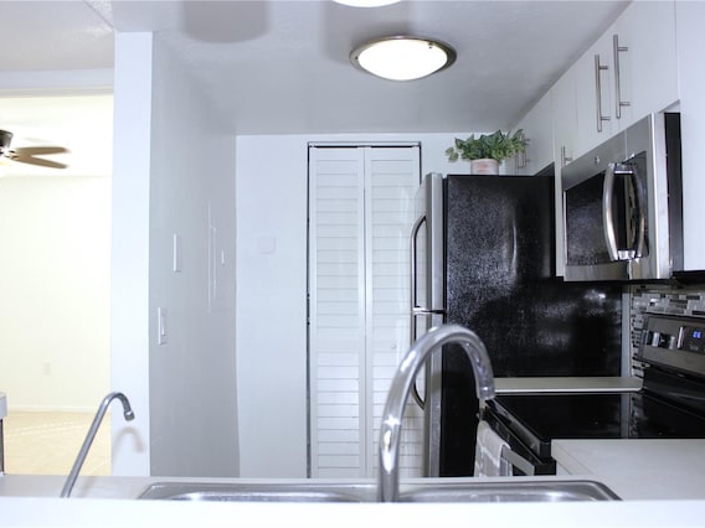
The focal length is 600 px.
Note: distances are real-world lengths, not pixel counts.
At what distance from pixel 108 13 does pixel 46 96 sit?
0.85m

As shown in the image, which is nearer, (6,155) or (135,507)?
(135,507)

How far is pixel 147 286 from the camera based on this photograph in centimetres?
189

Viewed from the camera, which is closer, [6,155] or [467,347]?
[467,347]

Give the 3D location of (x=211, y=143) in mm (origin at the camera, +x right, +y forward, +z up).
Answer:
(-657, 2805, 565)

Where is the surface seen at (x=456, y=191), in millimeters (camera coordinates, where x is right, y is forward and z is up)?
(416, 2401, 291)

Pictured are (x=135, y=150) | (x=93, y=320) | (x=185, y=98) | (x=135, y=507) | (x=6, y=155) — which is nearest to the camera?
(x=135, y=507)

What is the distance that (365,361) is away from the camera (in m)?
3.32

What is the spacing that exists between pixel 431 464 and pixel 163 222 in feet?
4.60

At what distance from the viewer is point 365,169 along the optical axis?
339 centimetres

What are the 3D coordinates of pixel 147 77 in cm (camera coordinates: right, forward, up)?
(-66, 193, 60)

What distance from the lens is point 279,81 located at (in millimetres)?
2461

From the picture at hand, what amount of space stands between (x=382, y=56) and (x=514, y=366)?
1.29 meters

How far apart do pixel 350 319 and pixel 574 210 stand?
5.25 ft

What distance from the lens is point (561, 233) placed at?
224cm

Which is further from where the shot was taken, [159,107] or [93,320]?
[93,320]

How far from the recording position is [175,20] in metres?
1.85

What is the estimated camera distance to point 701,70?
130 centimetres

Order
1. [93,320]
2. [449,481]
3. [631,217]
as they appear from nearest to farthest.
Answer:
[449,481] → [631,217] → [93,320]

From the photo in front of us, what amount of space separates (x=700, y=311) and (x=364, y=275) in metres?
1.82

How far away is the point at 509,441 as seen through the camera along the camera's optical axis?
1699 millimetres

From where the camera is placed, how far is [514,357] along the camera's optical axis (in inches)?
93.6

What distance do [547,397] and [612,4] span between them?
4.03 feet
